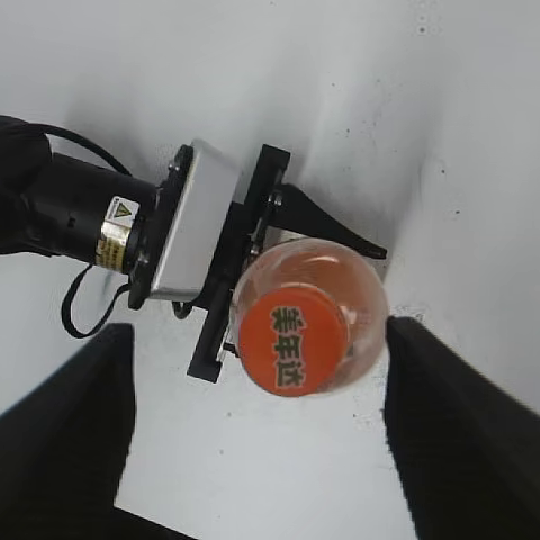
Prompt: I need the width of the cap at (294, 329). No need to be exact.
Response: 3 centimetres.

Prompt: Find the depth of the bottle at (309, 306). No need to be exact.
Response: 15 centimetres.

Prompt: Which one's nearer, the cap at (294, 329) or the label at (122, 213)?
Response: The cap.

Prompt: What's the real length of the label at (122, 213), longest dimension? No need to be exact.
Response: 4 centimetres.

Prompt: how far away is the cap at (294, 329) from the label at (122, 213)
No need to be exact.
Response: 18 centimetres.

